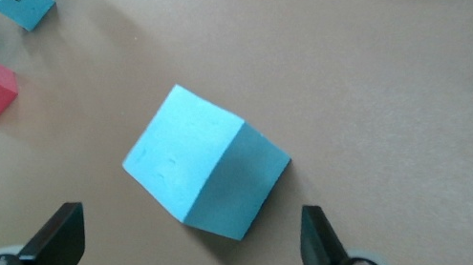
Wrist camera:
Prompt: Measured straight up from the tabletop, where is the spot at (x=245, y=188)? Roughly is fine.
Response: Relative to the tabletop, the height of the spot at (x=245, y=188) is 1 in.

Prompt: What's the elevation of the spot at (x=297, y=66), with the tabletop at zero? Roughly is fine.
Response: The spot at (x=297, y=66) is 0 in above the tabletop.

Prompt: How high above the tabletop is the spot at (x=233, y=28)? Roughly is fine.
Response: Relative to the tabletop, the height of the spot at (x=233, y=28) is 0 in.

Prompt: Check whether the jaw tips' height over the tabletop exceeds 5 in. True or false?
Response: false

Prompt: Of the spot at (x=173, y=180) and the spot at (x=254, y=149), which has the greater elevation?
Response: Of the spot at (x=173, y=180) and the spot at (x=254, y=149), the spot at (x=173, y=180) is higher.

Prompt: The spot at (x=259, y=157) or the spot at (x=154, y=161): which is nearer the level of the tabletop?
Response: Of the spot at (x=259, y=157) and the spot at (x=154, y=161), the spot at (x=259, y=157) is lower.

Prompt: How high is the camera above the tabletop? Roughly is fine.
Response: The lens's height over the tabletop is 8 in.

